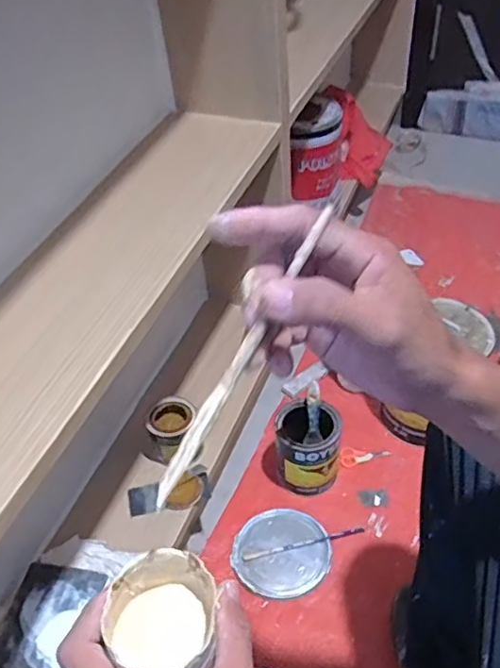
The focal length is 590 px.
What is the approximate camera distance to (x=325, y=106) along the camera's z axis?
4.053ft

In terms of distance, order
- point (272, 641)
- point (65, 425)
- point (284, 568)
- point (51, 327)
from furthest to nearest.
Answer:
1. point (284, 568)
2. point (272, 641)
3. point (51, 327)
4. point (65, 425)

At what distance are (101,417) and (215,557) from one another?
10.63 inches

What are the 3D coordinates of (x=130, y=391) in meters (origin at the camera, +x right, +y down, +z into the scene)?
(-0.183, 0.101, 0.947)

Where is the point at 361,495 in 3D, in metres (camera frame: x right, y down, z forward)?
(0.186, 0.273, 0.930)

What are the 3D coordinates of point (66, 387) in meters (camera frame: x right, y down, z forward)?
(-0.167, 0.056, 0.563)

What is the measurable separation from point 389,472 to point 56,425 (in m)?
0.620

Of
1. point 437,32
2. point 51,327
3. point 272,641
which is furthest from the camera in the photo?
point 437,32

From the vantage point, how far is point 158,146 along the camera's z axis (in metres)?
0.855

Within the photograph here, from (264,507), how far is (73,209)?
0.513 metres

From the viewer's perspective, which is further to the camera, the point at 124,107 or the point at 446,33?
the point at 446,33

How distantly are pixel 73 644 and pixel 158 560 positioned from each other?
0.058 meters

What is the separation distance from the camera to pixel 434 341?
30.0cm

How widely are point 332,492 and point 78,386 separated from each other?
1.745 feet

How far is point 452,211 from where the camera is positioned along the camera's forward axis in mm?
1504

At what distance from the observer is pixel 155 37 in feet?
2.808

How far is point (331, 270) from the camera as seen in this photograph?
1.051ft

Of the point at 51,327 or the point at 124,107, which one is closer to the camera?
the point at 51,327

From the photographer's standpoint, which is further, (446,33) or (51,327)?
(446,33)

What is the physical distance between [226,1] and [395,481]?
0.717 meters

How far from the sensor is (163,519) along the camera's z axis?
815mm

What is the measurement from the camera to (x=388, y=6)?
176.2cm

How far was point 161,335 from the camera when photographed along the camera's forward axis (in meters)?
0.962
